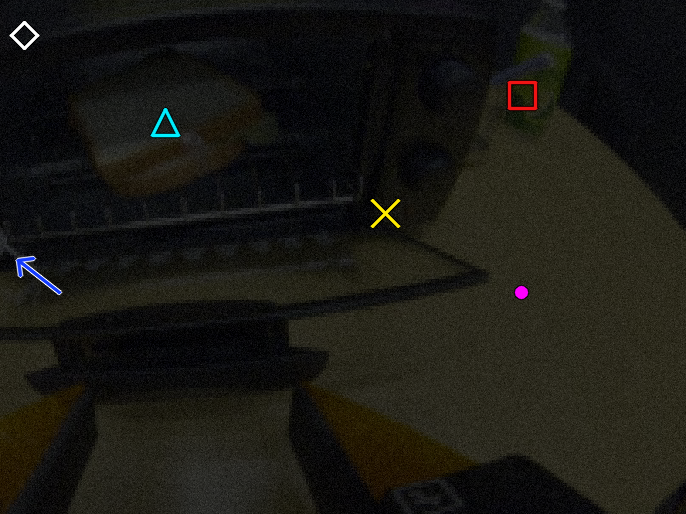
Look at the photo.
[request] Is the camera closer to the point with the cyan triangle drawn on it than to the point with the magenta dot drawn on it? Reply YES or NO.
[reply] YES
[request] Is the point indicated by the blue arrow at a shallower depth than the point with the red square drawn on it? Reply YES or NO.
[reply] YES
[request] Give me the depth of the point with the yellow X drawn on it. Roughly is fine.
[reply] 0.29 metres
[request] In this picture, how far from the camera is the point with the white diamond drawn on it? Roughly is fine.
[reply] 0.13 metres
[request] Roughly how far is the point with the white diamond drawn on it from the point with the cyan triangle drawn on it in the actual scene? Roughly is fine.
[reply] 0.10 metres
